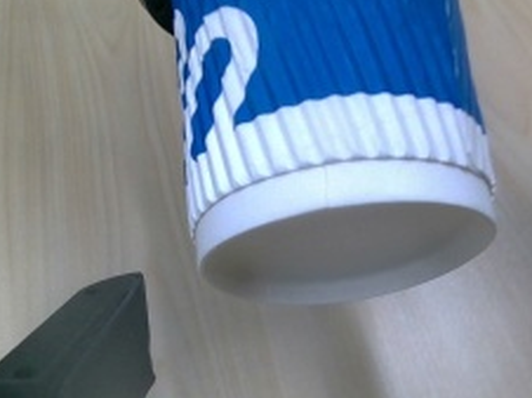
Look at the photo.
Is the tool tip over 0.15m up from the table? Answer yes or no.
no
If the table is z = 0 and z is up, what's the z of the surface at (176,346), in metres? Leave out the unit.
0.000
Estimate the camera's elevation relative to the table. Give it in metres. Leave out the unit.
0.169
